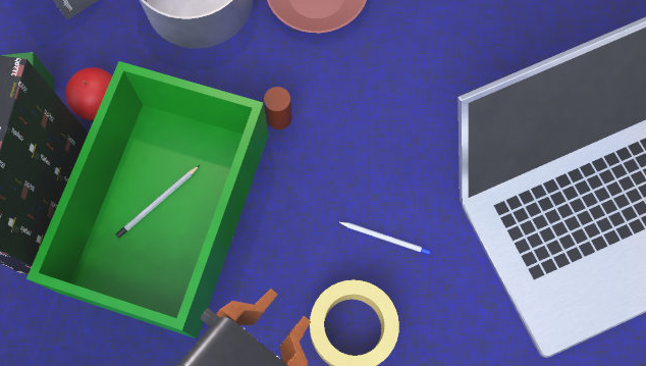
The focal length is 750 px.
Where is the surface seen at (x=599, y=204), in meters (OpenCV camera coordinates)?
(0.374, 0.029, 1.034)

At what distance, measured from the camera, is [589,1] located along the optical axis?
1.14m

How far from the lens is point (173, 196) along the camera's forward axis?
3.408 ft

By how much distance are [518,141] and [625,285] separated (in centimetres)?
23.9

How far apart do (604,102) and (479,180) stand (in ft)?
0.62

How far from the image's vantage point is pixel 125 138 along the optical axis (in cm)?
104.8

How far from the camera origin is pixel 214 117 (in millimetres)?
1035

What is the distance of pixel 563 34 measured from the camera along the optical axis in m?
1.12

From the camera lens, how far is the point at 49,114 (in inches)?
35.02

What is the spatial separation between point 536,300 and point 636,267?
141mm

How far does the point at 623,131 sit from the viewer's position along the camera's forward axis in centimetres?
105.9

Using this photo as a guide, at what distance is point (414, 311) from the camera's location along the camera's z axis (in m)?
1.00

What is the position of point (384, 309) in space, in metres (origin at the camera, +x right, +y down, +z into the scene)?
(0.077, 0.159, 0.954)

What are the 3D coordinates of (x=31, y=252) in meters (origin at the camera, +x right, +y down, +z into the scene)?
(-0.354, 0.084, 0.897)

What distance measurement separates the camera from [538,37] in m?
1.12

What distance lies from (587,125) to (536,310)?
0.25 meters
